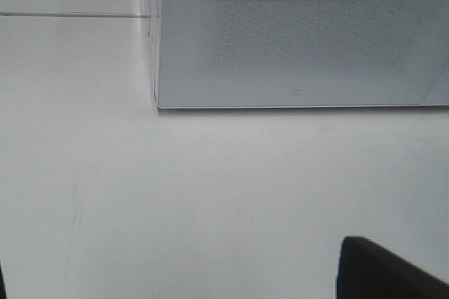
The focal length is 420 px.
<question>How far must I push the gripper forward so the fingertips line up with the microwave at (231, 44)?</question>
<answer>~41.5 cm</answer>
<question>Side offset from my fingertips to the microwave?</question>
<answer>Right by 7.4 cm</answer>
